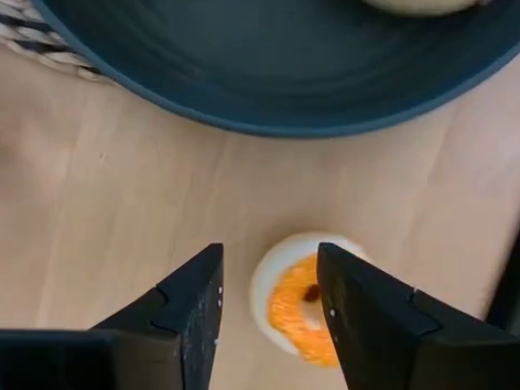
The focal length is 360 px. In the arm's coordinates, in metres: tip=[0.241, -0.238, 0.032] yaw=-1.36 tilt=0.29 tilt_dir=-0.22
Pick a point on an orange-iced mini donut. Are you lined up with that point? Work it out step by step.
Orange-iced mini donut: at (293, 307)
Spot straight below the gripper: (236, 229)
Error right in the picture ≈ 0.020 m
Error up in the picture ≈ -0.029 m
Picture right, in the arm's axes = (cos(yaw), sin(yaw)) = (cos(-1.36), sin(-1.36)) = (0.209, -0.978)
Picture up, in the arm's axes = (-sin(yaw), cos(yaw)) = (0.978, 0.209)
Move = error right · picture right + error up · picture up = 0.020 · (0.209, -0.978) + (-0.029) · (0.978, 0.209) = (-0.024, -0.026) m
Target = tip + move = (0.241, -0.238) + (-0.024, -0.026) = (0.217, -0.264) m
Distance to move = √((-0.024)² + (-0.026)²) = 0.035 m
Lined up (within 0.02 m)? 0.035 ≥ 0.02, so no
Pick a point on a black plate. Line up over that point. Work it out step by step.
Black plate: at (313, 93)
Spot straight below the gripper: (236, 229)
Error right in the picture ≈ 0.028 m
Error up in the picture ≈ 0.056 m
Picture right, in the arm's axes = (cos(yaw), sin(yaw)) = (cos(-1.36), sin(-1.36)) = (0.209, -0.978)
Picture up, in the arm's axes = (-sin(yaw), cos(yaw)) = (0.978, 0.209)
Move = error right · picture right + error up · picture up = 0.028 · (0.209, -0.978) + 0.056 · (0.978, 0.209) = (0.061, -0.016) m
Target = tip + move = (0.241, -0.238) + (0.061, -0.016) = (0.302, -0.254) m
Distance to move = √(0.061² + (-0.016)²) = 0.063 m
Already lined up (within 0.02 m)? 0.063 ≥ 0.02, so no
